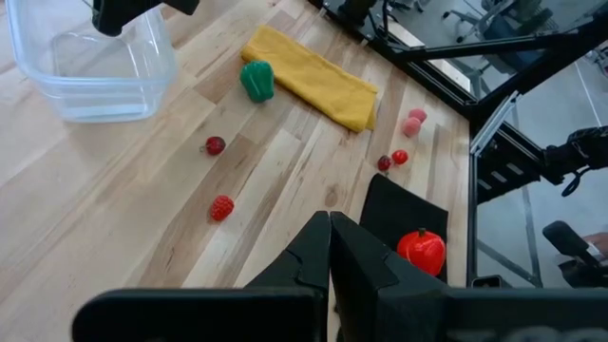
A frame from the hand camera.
The lateral offset of the strawberry toy near (222, 205) from the gripper fingertips is 4 inches to the left.
